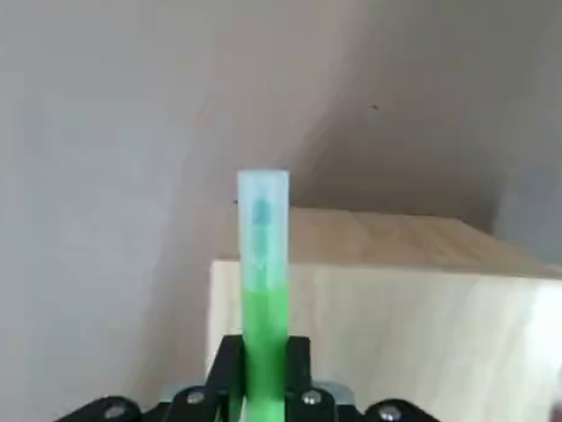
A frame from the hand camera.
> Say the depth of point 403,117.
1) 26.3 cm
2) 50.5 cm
2) 50.5 cm
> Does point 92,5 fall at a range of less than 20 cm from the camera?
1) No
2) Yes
1) No
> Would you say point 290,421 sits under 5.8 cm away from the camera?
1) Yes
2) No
2) No
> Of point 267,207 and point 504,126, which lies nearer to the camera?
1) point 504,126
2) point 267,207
2) point 267,207
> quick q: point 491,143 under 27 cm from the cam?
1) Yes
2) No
2) No
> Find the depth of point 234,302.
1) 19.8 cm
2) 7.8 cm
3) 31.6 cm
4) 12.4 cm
3) 31.6 cm
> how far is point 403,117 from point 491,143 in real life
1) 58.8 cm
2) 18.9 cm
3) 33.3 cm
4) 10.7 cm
4) 10.7 cm
